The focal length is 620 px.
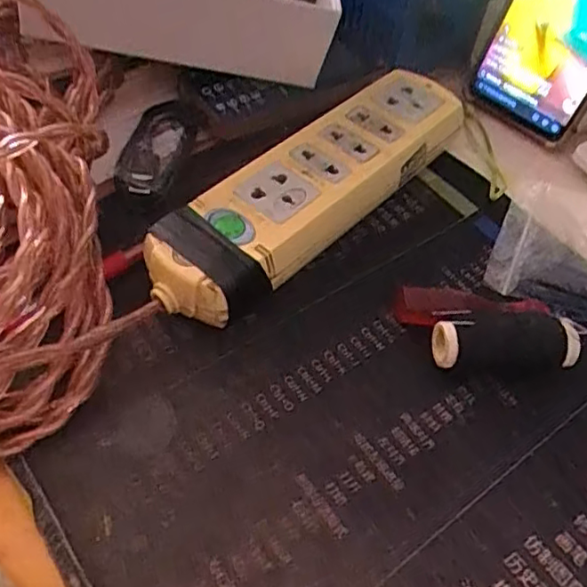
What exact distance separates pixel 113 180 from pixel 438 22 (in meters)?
0.240

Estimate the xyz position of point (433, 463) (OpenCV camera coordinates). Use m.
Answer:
(0.060, 0.073, 0.264)

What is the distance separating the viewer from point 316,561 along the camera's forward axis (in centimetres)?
23.8

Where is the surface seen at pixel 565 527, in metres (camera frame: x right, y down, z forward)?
(0.110, 0.095, 0.250)

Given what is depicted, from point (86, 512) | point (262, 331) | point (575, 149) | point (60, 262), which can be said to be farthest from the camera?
point (575, 149)

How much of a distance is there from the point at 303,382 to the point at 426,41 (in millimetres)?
264

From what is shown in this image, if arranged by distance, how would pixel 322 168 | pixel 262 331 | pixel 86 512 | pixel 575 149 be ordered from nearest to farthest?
pixel 86 512, pixel 262 331, pixel 322 168, pixel 575 149

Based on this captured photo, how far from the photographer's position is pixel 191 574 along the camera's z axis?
0.230 metres

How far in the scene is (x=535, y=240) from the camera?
0.323 m

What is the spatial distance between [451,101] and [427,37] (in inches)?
2.99

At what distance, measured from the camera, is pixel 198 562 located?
9.16 inches

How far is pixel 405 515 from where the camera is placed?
24.9 cm

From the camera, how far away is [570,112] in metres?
0.382

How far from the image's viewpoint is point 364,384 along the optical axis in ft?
0.934

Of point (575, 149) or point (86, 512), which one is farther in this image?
point (575, 149)

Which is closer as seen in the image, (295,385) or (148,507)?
(148,507)

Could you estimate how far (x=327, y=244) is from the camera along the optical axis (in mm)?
328

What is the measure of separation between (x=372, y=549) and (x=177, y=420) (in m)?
0.096

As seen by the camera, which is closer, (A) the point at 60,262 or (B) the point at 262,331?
(A) the point at 60,262

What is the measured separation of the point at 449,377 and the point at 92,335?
0.161m

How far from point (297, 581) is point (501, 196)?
237 mm

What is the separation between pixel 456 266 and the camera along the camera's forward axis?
1.076ft

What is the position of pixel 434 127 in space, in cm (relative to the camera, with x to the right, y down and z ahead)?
(8.0, -9.4, 34.8)
